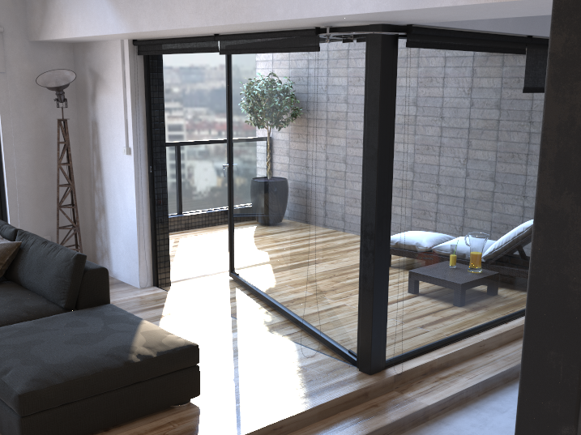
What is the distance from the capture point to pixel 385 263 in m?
4.27

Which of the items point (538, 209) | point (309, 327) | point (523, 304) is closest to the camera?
point (538, 209)

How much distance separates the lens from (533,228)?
41.2 inches

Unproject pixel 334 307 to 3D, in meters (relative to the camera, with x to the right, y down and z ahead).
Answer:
(0.29, 0.60, 4.77)

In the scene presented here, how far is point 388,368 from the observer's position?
4.45 metres

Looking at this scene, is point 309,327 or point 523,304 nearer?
point 309,327

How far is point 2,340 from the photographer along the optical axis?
12.7ft

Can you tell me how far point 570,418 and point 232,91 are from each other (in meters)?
5.46

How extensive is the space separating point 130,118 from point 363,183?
249 centimetres

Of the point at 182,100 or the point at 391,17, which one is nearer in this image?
the point at 391,17

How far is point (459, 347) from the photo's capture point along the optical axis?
189 inches

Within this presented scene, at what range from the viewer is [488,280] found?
512cm

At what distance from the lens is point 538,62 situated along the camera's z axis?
4936 millimetres

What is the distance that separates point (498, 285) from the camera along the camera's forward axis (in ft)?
17.1

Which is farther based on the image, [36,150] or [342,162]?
[36,150]

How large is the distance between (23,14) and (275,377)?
3939mm

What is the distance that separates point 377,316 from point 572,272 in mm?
3327

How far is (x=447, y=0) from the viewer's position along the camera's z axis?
3.03 metres

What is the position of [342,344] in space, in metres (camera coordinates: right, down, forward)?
(0.34, 0.84, 4.69)

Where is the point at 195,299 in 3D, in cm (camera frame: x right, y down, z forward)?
(-79, 69, 600)

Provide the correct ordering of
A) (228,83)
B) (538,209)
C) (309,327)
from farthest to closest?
(228,83)
(309,327)
(538,209)

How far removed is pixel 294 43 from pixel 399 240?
1368 mm

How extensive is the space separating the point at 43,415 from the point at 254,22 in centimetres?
230
